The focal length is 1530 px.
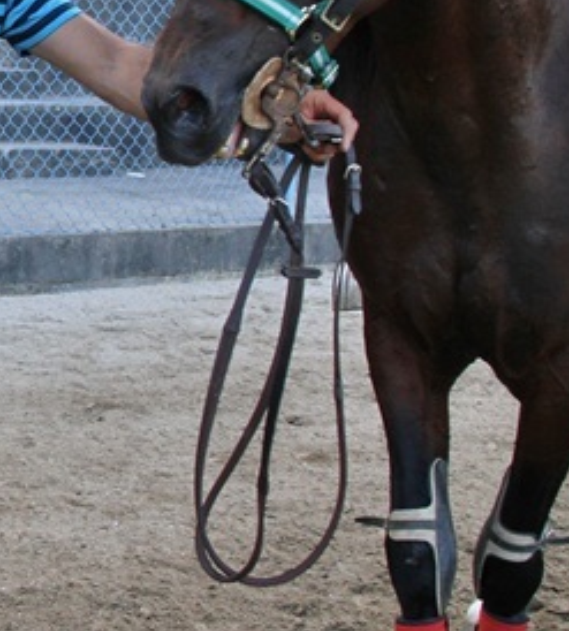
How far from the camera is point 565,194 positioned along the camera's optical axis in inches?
115

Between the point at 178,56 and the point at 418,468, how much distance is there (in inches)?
44.7

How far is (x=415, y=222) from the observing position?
117 inches

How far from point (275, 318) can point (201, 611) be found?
3774 mm

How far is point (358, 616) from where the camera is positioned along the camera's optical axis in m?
4.12

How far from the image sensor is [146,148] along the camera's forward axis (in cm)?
1134

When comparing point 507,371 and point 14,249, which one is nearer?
point 507,371

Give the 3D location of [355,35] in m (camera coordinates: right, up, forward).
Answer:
(0.14, 0.54, 2.95)

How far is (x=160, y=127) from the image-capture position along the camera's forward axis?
2.27 m

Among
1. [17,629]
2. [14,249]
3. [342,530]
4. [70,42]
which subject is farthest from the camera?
[14,249]

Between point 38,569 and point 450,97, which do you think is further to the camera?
point 38,569

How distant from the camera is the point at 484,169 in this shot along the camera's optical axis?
2897mm

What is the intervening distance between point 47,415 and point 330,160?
3.05 metres

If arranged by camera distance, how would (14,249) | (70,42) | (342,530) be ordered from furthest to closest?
1. (14,249)
2. (342,530)
3. (70,42)

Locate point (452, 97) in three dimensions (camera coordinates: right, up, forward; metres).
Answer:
(0.31, 0.41, 2.86)

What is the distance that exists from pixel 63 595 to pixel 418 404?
1.41m

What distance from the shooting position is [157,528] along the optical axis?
4.66 m

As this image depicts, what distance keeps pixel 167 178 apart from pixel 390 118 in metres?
8.15

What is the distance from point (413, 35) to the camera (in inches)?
111

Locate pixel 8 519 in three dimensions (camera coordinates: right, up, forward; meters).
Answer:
(-0.84, -0.62, 4.61)

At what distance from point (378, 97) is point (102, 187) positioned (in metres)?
7.48

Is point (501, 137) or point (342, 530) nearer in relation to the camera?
point (501, 137)

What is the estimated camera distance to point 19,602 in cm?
399
